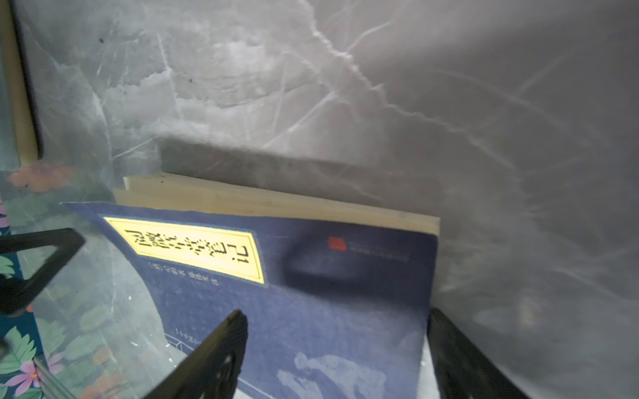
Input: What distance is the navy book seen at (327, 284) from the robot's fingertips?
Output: 1.4 cm in a straight line.
